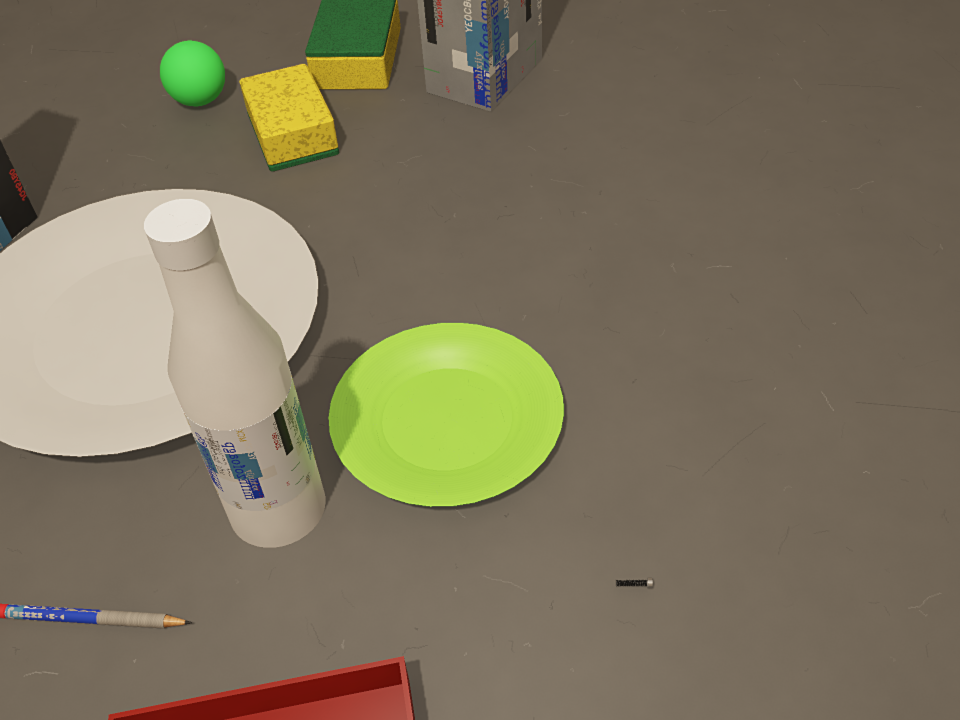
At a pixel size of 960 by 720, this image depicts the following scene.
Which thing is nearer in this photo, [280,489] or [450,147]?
[280,489]

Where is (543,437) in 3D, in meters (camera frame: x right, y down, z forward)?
(0.040, 0.049, 0.638)

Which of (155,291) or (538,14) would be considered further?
(538,14)

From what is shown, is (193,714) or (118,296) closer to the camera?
(193,714)

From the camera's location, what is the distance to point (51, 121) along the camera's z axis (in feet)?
3.017

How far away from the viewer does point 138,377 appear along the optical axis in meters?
0.700

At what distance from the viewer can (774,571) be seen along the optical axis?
582 mm

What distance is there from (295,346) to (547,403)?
176 millimetres

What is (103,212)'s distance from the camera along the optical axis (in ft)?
2.619

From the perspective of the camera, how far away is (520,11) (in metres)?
0.877

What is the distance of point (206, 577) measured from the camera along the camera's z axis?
23.49 inches

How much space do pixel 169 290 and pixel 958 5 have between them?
851 mm

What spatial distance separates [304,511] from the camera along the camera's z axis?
0.598m

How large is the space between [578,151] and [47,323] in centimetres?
44.2

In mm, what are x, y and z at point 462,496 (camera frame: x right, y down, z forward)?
(-11, 82, 610)

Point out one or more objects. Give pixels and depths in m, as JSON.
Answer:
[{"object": "sponge", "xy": [289, 117], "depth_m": 0.843}, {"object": "pen", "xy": [89, 616], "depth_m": 0.575}]

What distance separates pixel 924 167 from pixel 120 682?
70.1 centimetres

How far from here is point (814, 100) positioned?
88.7cm
